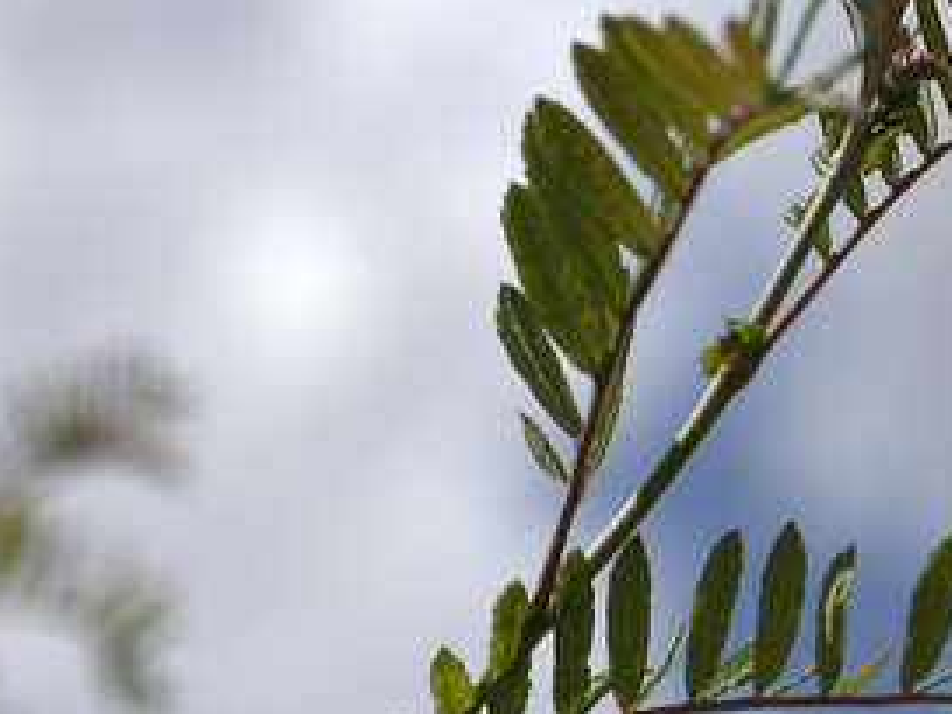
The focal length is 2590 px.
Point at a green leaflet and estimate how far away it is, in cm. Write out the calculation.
Pixel: (558, 281)
Edge pixels: (509, 190), (600, 369)
Span in the image = √((600 − 509)² + (369 − 190)²) = 201 px
Physical span ≈ 2.6 cm
Distance from the camera = focal length × physical span ÷ span in the image = 2590 × 2.6 ÷ 201 = 33.5 cm
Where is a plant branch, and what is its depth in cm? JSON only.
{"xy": [712, 708], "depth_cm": 34.4}
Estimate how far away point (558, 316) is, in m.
0.342
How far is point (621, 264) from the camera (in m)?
0.341
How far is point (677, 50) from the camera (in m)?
0.314
